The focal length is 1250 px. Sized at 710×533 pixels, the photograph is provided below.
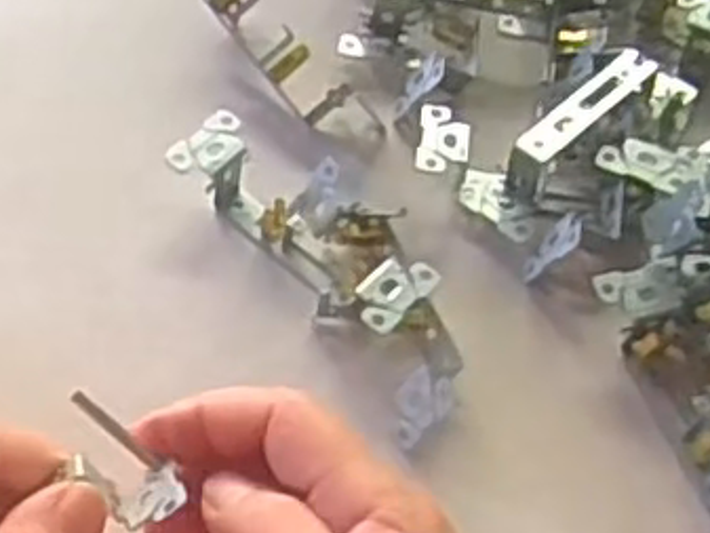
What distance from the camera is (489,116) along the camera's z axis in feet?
1.725

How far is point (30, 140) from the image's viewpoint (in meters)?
0.481

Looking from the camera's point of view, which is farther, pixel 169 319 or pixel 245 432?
pixel 169 319

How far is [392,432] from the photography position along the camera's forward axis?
16.97 inches

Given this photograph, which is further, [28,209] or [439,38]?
[439,38]

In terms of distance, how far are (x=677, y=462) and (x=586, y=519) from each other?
3.8cm

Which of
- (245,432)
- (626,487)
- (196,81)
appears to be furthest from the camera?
(196,81)

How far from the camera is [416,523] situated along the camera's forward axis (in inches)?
13.10

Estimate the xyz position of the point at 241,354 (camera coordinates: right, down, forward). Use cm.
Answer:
(-4.0, 3.1, 44.0)

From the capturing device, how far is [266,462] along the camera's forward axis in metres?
0.352

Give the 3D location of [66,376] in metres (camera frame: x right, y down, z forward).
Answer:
(-0.099, 0.038, 0.424)

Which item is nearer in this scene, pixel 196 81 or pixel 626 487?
pixel 626 487

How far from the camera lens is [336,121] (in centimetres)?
50.6

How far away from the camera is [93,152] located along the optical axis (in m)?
0.481

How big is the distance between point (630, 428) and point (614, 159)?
0.099 metres

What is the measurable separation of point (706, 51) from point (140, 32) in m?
0.227

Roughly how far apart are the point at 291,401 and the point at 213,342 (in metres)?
0.095

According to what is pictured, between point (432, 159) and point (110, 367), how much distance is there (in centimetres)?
14.2

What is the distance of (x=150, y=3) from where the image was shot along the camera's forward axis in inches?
20.51

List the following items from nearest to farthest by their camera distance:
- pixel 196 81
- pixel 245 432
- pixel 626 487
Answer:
pixel 245 432
pixel 626 487
pixel 196 81

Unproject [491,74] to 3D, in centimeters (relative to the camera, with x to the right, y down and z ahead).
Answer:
(5.5, -7.9, 53.6)

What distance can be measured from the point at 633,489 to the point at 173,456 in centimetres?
16.5

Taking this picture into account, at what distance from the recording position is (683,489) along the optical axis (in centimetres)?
43.8
